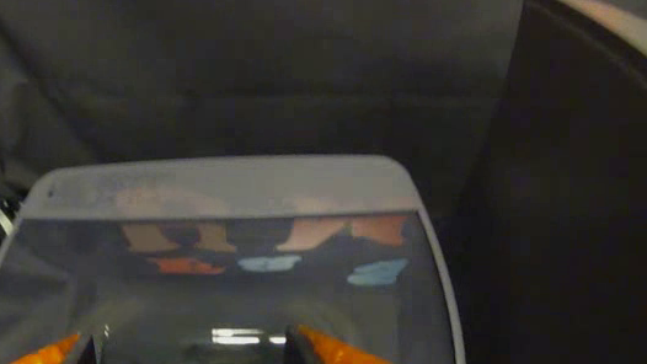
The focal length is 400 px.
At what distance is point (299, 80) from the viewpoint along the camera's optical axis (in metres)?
0.561

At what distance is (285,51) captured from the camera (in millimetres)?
528

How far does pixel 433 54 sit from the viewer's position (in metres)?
0.547

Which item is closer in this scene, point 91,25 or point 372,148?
point 91,25

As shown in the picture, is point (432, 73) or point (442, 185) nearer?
point (432, 73)

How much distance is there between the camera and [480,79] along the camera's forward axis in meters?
0.578

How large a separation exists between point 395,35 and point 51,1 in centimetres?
49.6

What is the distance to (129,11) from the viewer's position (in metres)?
0.460

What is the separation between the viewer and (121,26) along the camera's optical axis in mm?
475

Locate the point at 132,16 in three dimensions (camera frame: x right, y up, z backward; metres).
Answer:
(-0.245, 0.268, -0.467)

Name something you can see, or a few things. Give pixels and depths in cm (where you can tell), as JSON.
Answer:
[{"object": "washing machine lid", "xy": [210, 283]}, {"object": "black cloth wall", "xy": [176, 7], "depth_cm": 46.7}]

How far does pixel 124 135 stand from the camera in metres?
0.599

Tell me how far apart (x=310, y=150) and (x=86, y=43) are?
39.5cm

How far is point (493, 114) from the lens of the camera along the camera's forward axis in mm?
622

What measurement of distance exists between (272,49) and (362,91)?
0.480 feet

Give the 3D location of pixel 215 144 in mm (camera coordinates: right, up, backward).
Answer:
(-169, 69, -621)

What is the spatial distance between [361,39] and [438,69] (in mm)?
129

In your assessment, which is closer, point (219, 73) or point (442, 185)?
point (219, 73)
